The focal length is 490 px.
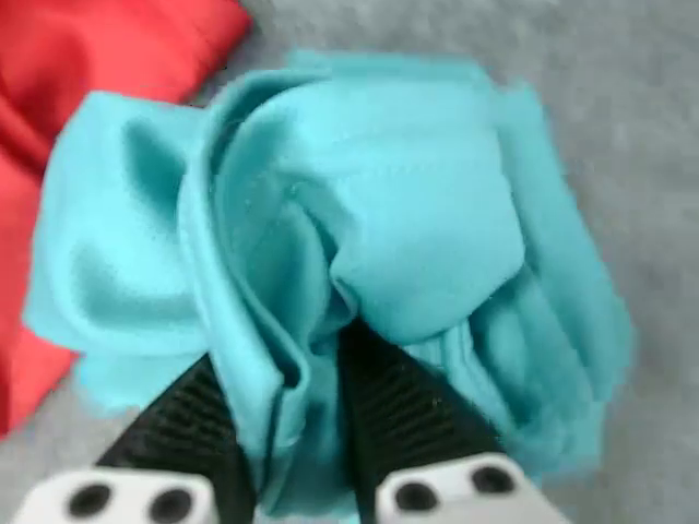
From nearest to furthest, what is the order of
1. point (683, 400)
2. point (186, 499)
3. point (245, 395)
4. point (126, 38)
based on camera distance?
point (186, 499) → point (245, 395) → point (126, 38) → point (683, 400)

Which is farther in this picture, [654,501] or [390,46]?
[654,501]

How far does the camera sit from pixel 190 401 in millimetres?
95

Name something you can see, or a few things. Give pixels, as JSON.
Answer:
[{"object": "teal shirt", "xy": [415, 218]}]

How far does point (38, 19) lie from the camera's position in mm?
142

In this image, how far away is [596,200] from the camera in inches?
6.27

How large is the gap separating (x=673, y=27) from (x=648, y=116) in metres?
0.026

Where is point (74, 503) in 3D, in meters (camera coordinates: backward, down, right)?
(-0.071, 0.035, -0.038)

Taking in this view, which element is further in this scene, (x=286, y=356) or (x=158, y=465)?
(x=286, y=356)

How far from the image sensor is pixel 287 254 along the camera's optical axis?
112 millimetres

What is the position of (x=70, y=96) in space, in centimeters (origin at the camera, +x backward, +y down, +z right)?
(-14.7, -4.7, -8.1)

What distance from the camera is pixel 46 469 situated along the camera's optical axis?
0.187 m

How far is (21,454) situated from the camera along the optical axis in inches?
7.31

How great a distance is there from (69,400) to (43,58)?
115mm

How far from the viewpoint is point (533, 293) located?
0.123 m

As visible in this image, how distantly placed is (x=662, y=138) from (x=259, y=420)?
0.147 meters

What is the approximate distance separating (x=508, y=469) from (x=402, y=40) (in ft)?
0.394

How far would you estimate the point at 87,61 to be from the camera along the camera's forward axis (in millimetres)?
145
